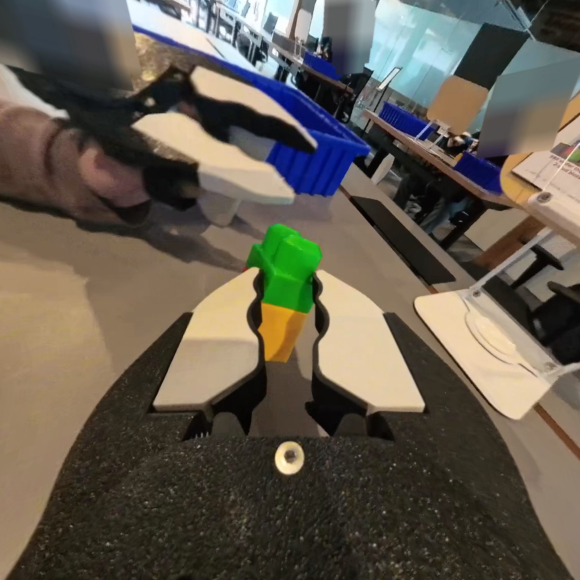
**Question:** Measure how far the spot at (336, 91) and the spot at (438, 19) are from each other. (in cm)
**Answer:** 218.3 cm

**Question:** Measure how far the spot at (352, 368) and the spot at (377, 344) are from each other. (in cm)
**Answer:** 1.4 cm

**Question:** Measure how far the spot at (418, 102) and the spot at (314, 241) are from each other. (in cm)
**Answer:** 486.6 cm

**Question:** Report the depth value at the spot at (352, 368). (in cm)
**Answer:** 7.1 cm

